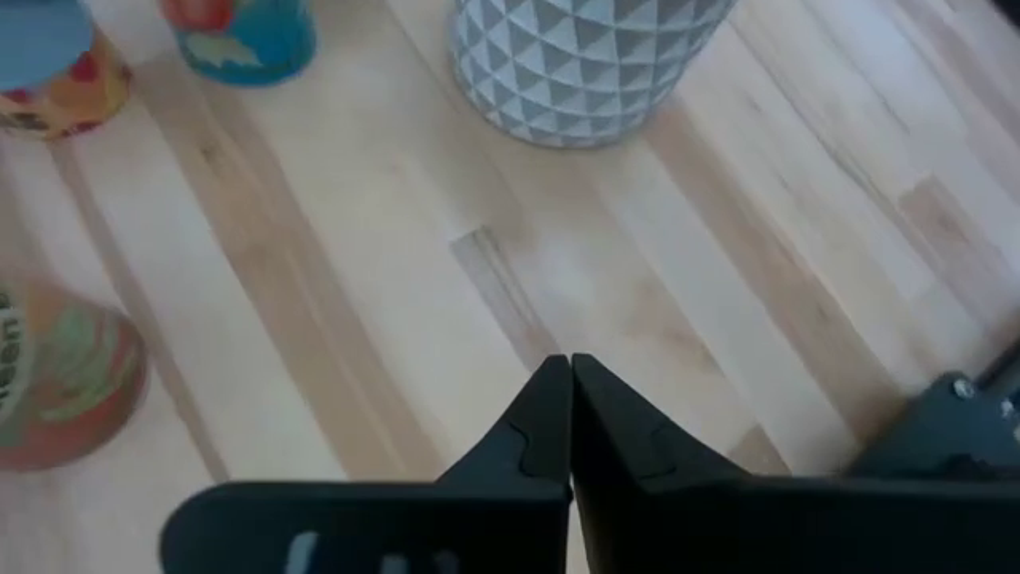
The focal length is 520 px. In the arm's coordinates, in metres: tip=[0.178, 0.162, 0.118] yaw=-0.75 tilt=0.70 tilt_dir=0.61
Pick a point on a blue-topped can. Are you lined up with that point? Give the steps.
Blue-topped can: at (246, 39)
Where the gripper would land if lowered straight down: (487, 426)
Gap right in the image ≈ -0.118 m
Gap up in the image ≈ 0.163 m
Image right, in the arm's axes = (cos(yaw), sin(yaw)) = (cos(-0.75), sin(-0.75)) = (0.732, -0.682)
Image up, in the arm's axes = (-sin(yaw), cos(yaw)) = (0.682, 0.732)
Move = gap right · image right + gap up · image up = -0.118 · (0.732, -0.682) + 0.163 · (0.682, 0.732) = (0.025, 0.200) m
Target = tip + move = (0.178, 0.162) + (0.025, 0.200) = (0.203, 0.362) m
Length of the move = √(0.025² + 0.200²) = 0.202 m
Lined up (within 0.02 m)? 0.202 ≥ 0.02, so no
